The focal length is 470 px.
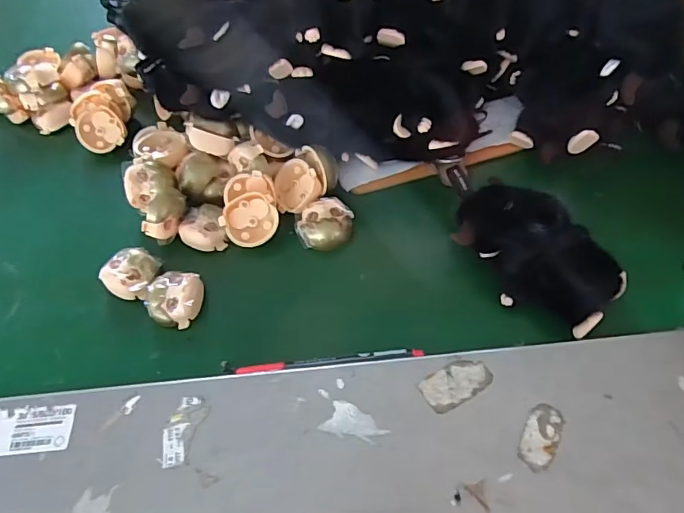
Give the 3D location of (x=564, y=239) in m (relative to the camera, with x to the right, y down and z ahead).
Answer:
(0.170, -0.013, 0.362)

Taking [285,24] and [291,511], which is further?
[285,24]

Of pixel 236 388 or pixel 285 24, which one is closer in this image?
pixel 236 388

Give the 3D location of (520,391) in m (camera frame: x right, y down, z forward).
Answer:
(0.122, 0.092, 0.323)

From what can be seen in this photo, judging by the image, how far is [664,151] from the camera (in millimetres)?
451

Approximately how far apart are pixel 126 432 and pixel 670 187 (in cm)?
50.5

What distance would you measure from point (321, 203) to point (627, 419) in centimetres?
28.5

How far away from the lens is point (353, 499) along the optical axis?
296 millimetres

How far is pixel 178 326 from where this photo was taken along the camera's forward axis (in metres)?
0.397

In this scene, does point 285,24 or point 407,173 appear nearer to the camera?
point 285,24

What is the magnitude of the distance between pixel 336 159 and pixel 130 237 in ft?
0.722

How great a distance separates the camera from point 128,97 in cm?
51.8

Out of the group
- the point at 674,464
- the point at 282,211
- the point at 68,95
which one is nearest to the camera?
the point at 674,464

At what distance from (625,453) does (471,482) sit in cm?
10.0

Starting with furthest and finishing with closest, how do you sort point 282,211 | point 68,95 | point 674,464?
point 68,95 → point 282,211 → point 674,464

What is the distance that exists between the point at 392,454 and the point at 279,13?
358 mm

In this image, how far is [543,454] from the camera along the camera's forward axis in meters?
0.301

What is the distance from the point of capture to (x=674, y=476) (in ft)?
0.951

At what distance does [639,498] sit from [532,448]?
0.064 metres

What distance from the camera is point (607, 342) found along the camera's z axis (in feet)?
1.105

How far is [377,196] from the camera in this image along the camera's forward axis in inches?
18.13

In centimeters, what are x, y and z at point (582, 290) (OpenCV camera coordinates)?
(18.1, 2.5, 35.6)

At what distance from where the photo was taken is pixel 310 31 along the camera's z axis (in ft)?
1.326
